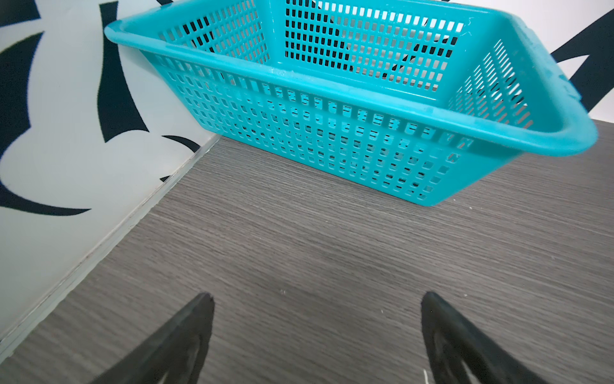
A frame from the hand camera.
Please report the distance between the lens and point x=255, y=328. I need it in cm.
Roughly 14.1 centimetres
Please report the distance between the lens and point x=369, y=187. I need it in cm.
Roughly 21.9 centimetres
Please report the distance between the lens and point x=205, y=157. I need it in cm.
Roughly 24.3 centimetres
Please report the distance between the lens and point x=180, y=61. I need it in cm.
Roughly 18.5 centimetres
